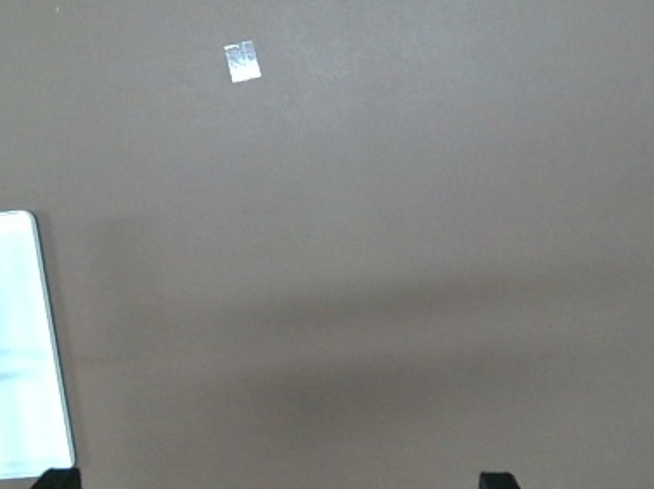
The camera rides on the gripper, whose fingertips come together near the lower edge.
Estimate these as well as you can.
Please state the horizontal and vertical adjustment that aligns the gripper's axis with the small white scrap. left by 2.4 inches; up by 6.8 inches
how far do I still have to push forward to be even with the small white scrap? 16.0 inches
